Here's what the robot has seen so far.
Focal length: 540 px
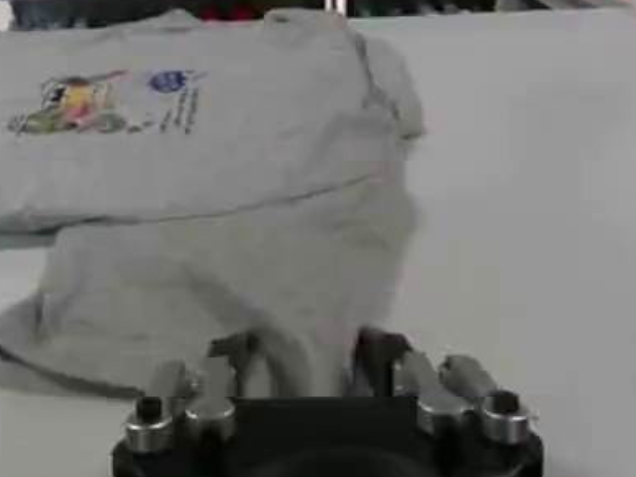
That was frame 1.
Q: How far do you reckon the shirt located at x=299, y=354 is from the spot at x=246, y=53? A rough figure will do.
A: ~38 centimetres
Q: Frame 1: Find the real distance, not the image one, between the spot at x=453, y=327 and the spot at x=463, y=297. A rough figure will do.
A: ~2 centimetres
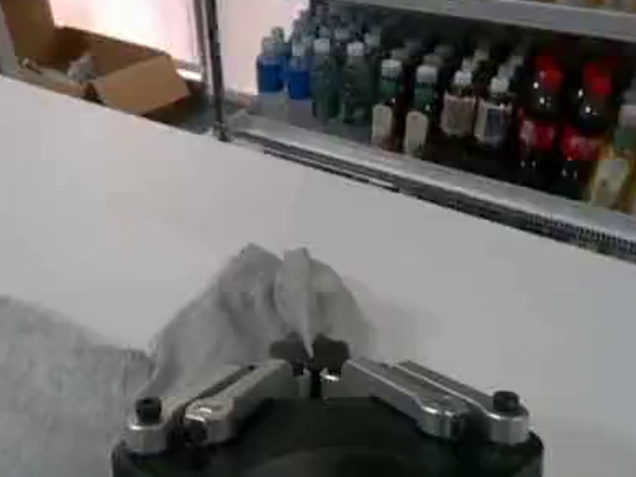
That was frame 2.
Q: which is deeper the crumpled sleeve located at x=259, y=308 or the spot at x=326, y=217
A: the spot at x=326, y=217
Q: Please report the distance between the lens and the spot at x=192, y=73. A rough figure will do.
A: ~215 centimetres
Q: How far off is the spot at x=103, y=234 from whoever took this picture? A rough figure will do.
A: ~29 centimetres
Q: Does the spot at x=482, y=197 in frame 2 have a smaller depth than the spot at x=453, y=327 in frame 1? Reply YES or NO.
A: NO
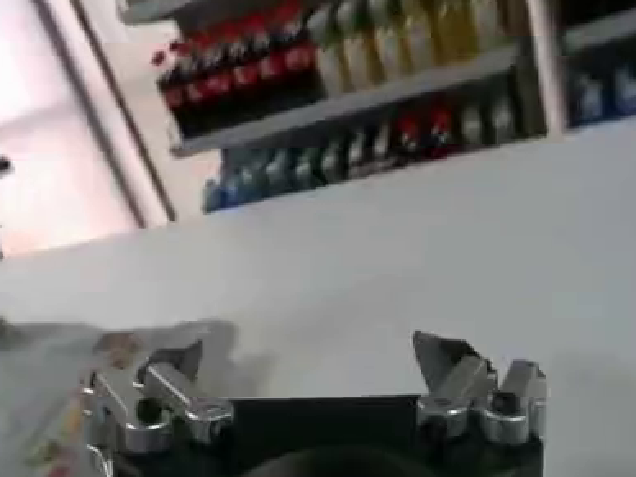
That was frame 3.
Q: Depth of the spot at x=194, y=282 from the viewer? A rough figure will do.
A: ~50 centimetres
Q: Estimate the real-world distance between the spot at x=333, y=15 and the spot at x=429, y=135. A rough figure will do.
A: ~36 centimetres
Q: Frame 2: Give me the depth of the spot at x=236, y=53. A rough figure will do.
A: ~200 centimetres
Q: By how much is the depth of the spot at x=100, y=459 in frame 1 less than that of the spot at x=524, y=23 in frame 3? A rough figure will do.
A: 89 centimetres
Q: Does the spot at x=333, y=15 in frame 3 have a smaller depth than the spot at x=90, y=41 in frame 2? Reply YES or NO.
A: YES
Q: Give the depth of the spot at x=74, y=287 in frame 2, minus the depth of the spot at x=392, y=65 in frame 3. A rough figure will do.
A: -100 centimetres
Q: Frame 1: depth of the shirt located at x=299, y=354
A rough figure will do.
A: ~23 centimetres
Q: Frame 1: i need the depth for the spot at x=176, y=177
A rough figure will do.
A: ~34 centimetres
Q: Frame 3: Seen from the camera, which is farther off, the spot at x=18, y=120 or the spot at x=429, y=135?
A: the spot at x=18, y=120
